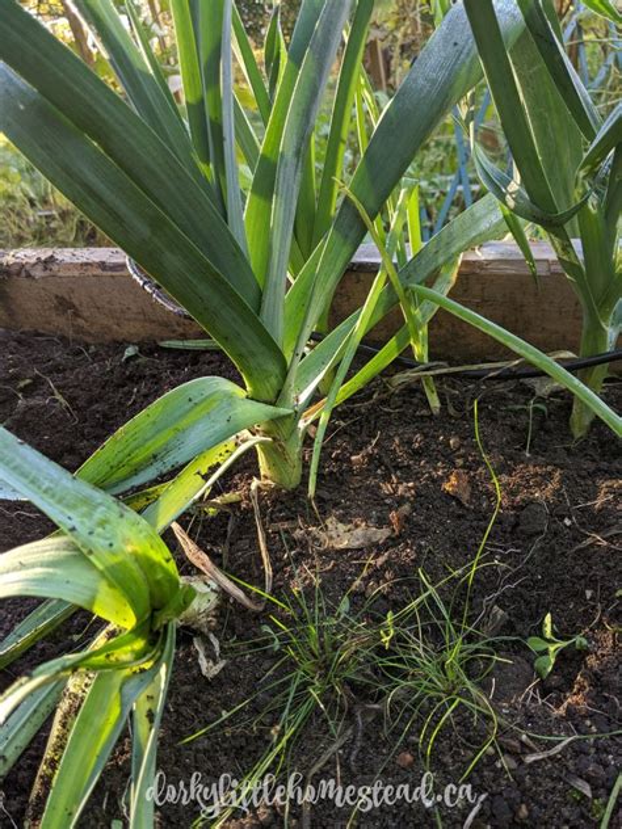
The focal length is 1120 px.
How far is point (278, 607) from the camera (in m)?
0.875
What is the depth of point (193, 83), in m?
0.884
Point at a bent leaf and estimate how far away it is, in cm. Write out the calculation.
Pixel: (175, 432)
Edge pixels: (80, 476), (288, 411)
Apparent size = sqrt((288 - 80)**2 + (476 - 411)**2) = 218 px
Real size ~ 15.6 cm
Distance = focal length * real size / apparent size = 1120 * 15.6 / 218 = 80.1 cm
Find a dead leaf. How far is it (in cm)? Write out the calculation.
Pixel: (352, 535)
Edge pixels: (318, 534), (390, 537)
Apparent size = sqrt((390 - 318)**2 + (537 - 534)**2) = 72 px
Real size ~ 5.9 cm
Distance = focal length * real size / apparent size = 1120 * 5.9 / 72 = 91.8 cm
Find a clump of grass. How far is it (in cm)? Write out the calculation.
Pixel: (364, 678)
Edge pixels: (188, 739), (492, 649)
Apparent size = sqrt((492 - 188)**2 + (739 - 649)**2) = 317 px
Real size ~ 23.6 cm
Distance = focal length * real size / apparent size = 1120 * 23.6 / 317 = 83.4 cm
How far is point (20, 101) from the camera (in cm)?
74.1
